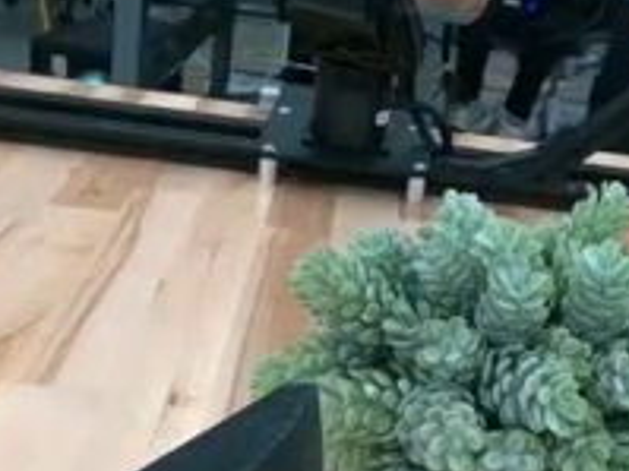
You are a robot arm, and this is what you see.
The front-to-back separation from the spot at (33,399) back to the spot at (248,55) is 114.2in.
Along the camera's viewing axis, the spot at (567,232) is 12.3in out.
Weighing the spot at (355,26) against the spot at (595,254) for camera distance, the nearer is the spot at (595,254).
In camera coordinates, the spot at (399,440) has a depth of 11.4in.
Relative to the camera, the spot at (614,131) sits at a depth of 28.8in.
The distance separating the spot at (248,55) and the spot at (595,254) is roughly 122.8in.
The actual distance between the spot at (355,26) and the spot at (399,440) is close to 17.3in.
